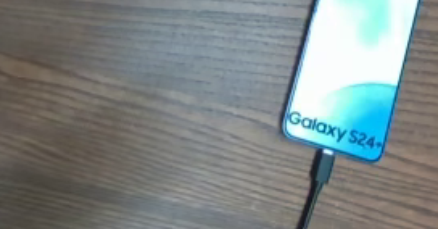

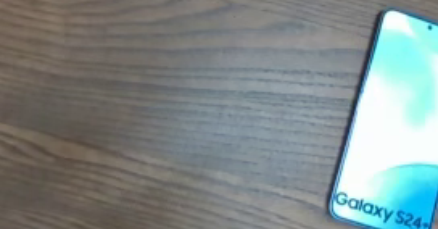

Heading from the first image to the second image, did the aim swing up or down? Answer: up
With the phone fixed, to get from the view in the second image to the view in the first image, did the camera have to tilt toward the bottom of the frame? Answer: yes
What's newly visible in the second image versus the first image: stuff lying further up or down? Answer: up
